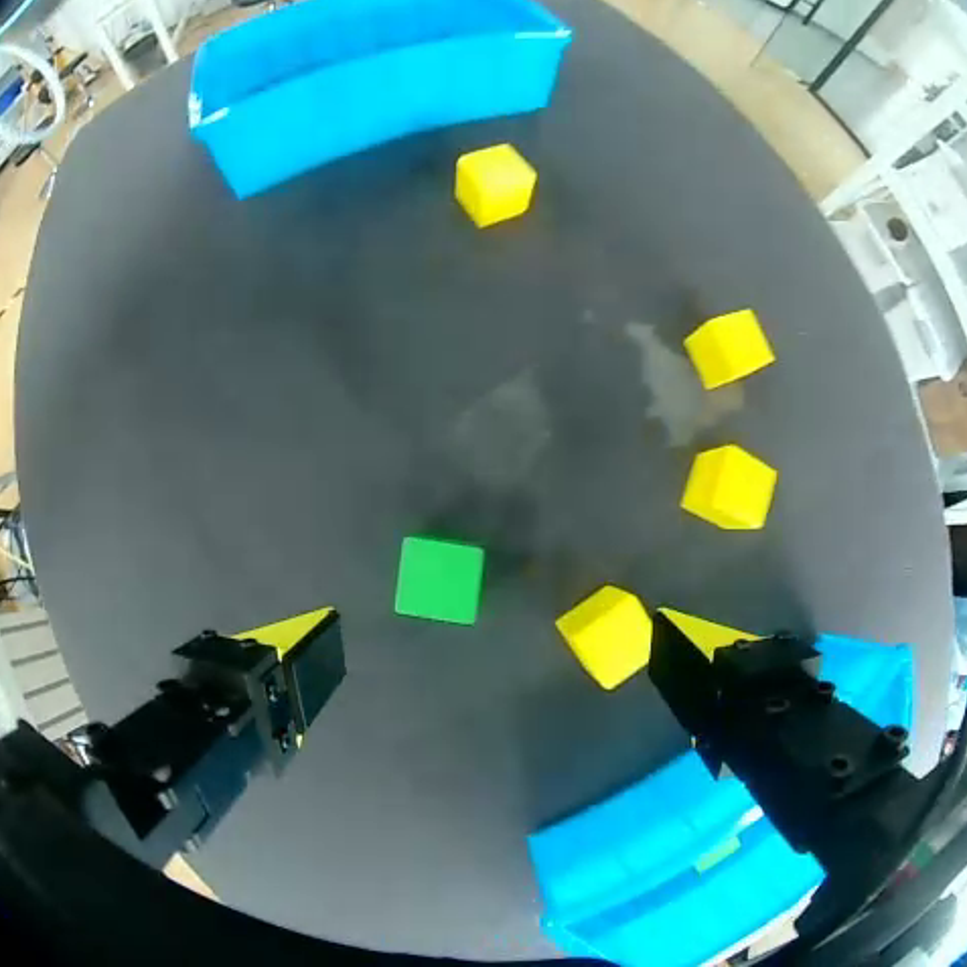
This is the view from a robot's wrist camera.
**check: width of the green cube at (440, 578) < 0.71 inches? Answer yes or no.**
no

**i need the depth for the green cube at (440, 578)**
The green cube at (440, 578) sits about 0.150 metres away.

